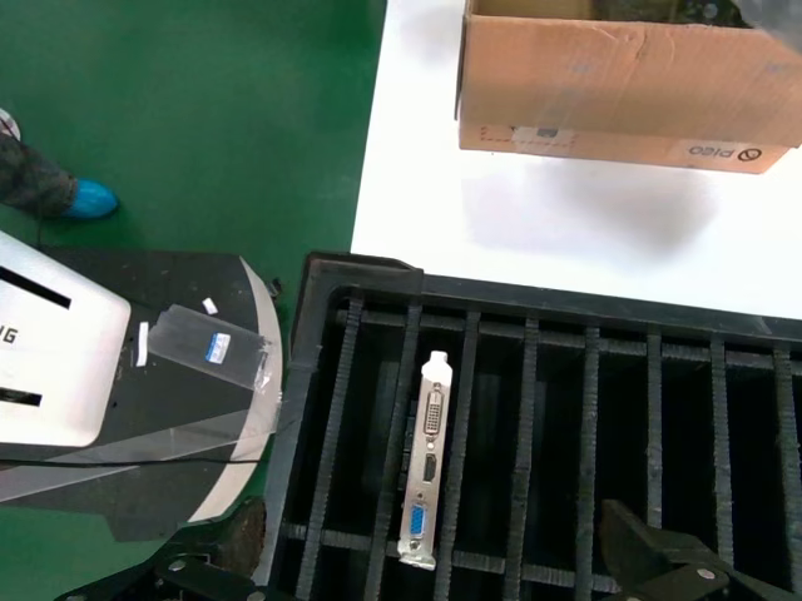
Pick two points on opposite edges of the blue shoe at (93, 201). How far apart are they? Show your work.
Real size ≈ 9.9 cm
Edge pixels: (86, 219), (101, 184)
Size in pixels = √((101 − 86)² + (219 − 184)²) = 38 px
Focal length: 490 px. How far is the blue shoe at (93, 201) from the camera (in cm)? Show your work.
Depth = focal length × real size / size in pixels = 490 × 9.9 / 38 = 127.7 cm
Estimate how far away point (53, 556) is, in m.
1.066
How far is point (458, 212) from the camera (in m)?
0.496
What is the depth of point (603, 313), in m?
0.307
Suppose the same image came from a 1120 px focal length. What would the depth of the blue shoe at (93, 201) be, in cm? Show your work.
Depth = focal length × real size / size in pixels = 1120 × 9.9 / 38 = 291.8 cm
